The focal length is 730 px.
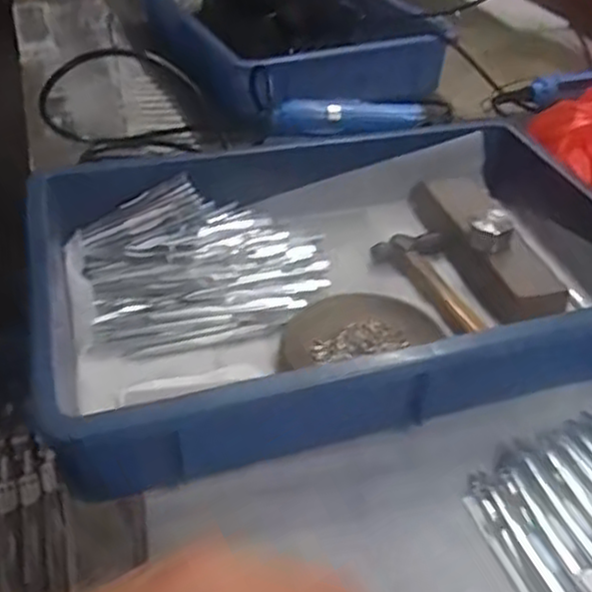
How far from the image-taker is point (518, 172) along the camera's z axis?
67.3cm

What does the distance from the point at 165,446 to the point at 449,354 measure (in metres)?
0.167

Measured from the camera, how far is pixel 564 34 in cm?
106.8

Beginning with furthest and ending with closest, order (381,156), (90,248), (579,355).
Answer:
1. (381,156)
2. (90,248)
3. (579,355)

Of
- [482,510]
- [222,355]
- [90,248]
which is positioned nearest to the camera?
[482,510]

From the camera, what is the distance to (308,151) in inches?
24.92

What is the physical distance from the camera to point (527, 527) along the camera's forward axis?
1.339 feet

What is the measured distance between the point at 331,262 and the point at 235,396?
0.770 feet

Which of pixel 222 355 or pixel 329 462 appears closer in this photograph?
pixel 329 462

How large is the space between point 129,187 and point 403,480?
32.1 cm

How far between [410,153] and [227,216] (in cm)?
18.0

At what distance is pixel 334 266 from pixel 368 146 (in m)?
0.120

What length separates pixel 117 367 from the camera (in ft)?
1.664

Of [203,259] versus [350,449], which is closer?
[350,449]

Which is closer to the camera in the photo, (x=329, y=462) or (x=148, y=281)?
(x=329, y=462)

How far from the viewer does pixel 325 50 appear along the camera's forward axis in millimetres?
793

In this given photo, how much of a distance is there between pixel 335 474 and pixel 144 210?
10.84 inches

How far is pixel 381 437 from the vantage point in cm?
46.0

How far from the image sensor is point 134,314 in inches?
21.31

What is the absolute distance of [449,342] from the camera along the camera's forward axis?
1.399 feet

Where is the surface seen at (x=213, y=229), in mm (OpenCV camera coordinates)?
(-67, -55, 598)

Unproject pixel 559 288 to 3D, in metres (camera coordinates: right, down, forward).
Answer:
(0.200, -0.006, 0.542)

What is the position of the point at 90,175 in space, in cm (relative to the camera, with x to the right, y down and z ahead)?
(-16.3, -9.6, 59.0)
